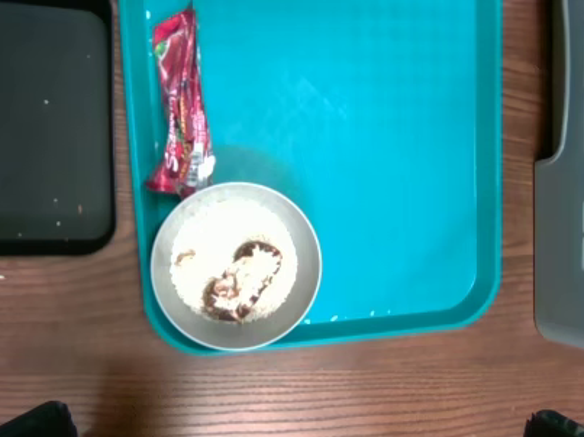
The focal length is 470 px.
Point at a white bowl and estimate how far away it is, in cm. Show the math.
Position in the image: (220, 334)
Edges: (151, 266), (320, 266)
Size in the image = 320 - 151 = 169 px
Real size: about 12.4 cm
Distance from the camera = focal length * real size / size in the image = 470 * 12.4 / 169 = 34.5 cm
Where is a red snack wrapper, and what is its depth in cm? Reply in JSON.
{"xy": [181, 174], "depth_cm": 32.9}
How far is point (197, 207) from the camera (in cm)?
34.7
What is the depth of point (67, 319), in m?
0.353
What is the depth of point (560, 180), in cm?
40.1
